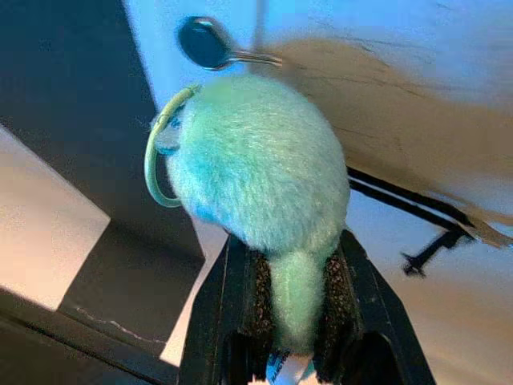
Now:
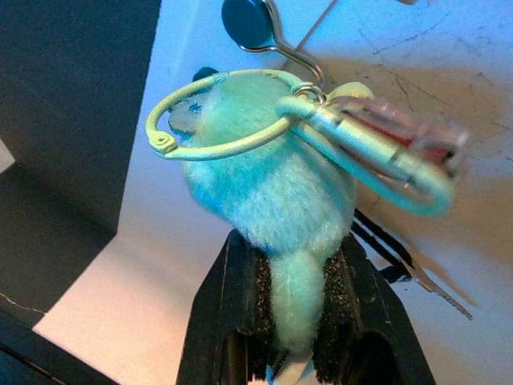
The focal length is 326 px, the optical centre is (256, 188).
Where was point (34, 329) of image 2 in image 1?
[161, 357]
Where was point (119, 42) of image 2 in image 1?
[128, 99]
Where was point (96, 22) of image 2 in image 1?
[107, 89]
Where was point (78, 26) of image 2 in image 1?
[98, 97]
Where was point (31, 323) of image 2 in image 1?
[158, 353]
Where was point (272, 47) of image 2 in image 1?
[230, 59]
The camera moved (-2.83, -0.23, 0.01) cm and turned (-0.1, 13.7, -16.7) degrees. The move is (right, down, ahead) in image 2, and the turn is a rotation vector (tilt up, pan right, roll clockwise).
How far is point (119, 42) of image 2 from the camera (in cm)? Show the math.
Same point in image 1: (128, 99)
Lens distortion: small
Corrected for the turn = (128, 99) rotated by (0.1, -13.7, 16.7) degrees = (65, 38)
Parallax in x = 65 - 119 = -54 px
Pixels from centre = 65 - 256 = -191 px
Depth = (focal length · move right - pixels from centre · move ahead) / parallax = (326 · (-2.83) - (-191) · 0.01) / (-54) = (-922.58 - (-1.91)) / (-54) = -920.67 / (-54) = 17.0 cm
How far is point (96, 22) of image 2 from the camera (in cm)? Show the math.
Same point in image 1: (107, 89)
Lens distortion: small
Corrected for the turn = (107, 89) rotated by (0.1, -13.7, 16.7) degrees = (43, 18)
Parallax in x = 43 - 96 = -53 px
Pixels from centre = 43 - 256 = -213 px
Depth = (focal length · move right - pixels from centre · move ahead) / parallax = (326 · (-2.83) - (-213) · 0.01) / (-53) = (-922.58 - (-2.13)) / (-53) = -920.45 / (-53) = 17.4 cm
